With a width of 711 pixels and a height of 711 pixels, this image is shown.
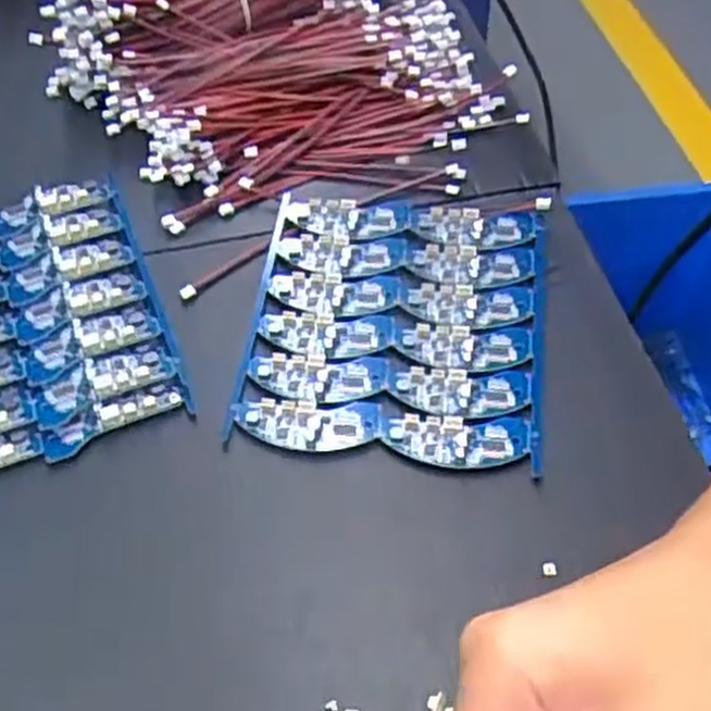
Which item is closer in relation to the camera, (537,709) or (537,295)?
(537,709)

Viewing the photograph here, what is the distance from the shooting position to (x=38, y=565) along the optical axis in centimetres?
35.0

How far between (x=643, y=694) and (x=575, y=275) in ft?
0.866

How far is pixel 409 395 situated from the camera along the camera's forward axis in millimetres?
393

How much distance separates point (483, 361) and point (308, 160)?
17.1 cm

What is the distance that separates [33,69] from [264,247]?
227 millimetres

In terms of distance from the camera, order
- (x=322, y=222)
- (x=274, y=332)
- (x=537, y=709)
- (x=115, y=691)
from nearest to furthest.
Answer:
(x=537, y=709) → (x=115, y=691) → (x=274, y=332) → (x=322, y=222)

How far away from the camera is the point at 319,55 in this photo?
1.697 feet

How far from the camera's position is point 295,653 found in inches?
12.84

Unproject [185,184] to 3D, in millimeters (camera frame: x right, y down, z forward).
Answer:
(-94, -94, 475)

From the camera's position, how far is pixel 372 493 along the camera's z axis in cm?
36.9

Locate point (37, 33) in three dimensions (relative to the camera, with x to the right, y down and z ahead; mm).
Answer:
(-187, -189, 502)

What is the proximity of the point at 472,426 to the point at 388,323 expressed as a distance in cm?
7.0

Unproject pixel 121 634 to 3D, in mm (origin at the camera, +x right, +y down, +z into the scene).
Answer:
(-92, 110, 335)

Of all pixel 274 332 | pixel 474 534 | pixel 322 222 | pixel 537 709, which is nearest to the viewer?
pixel 537 709

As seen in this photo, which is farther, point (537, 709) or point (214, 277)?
point (214, 277)

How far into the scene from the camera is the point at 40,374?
1.288ft

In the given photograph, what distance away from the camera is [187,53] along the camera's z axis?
0.517 meters

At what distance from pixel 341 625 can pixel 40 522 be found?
13.7 centimetres

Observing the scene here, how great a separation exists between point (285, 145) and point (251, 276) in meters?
0.097

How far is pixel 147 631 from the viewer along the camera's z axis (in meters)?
0.336

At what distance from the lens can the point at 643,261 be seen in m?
1.172

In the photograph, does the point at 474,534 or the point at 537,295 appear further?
the point at 537,295
